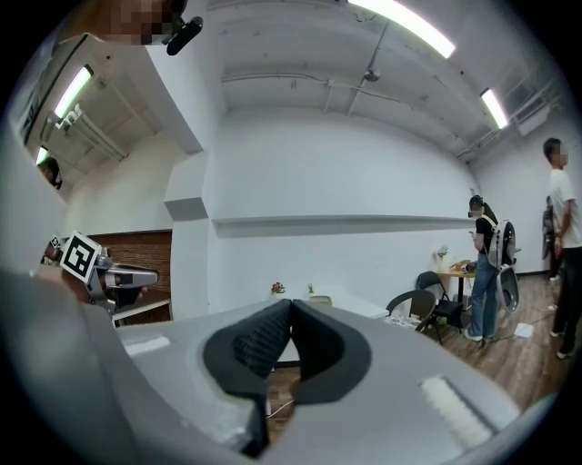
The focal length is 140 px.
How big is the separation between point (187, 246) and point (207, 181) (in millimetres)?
614

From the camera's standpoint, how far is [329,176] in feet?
4.31

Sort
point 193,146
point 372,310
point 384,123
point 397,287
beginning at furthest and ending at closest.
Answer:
point 384,123 > point 397,287 > point 193,146 > point 372,310

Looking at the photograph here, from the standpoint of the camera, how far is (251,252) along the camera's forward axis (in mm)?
1267

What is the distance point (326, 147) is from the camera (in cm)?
140.3

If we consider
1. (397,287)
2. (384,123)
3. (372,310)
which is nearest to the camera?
(372,310)

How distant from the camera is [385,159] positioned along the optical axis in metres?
1.46

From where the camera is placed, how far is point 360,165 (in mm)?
1387

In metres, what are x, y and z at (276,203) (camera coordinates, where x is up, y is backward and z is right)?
(0.245, -1.213, -0.138)

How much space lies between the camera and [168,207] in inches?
39.48

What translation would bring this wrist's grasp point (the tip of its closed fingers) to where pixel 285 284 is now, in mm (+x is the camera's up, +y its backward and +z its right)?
(-449, -1127, -52)

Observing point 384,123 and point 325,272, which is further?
point 384,123

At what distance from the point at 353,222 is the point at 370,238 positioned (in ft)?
0.88

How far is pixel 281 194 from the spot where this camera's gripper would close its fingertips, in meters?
1.20

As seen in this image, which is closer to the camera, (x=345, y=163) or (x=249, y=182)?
(x=249, y=182)

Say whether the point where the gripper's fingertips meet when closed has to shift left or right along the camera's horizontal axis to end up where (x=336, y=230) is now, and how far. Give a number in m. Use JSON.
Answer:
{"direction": "right", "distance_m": 0.454}

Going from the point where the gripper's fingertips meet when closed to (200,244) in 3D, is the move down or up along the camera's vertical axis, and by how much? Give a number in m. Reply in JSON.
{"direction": "down", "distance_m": 0.066}

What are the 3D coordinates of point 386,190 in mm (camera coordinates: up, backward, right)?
(465, -1349, 1074)

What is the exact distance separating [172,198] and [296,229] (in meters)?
1.19

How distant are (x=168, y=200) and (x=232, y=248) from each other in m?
0.74

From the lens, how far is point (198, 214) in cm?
108.8

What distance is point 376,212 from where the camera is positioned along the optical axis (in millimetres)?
1272

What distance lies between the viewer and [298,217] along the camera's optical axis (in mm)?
1262

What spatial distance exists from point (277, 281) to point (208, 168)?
123.6cm

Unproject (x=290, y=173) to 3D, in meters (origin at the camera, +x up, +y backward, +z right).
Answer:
(0.573, -1.292, -0.017)

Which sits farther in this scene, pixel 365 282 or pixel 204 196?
pixel 365 282

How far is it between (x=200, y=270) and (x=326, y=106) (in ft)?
7.91
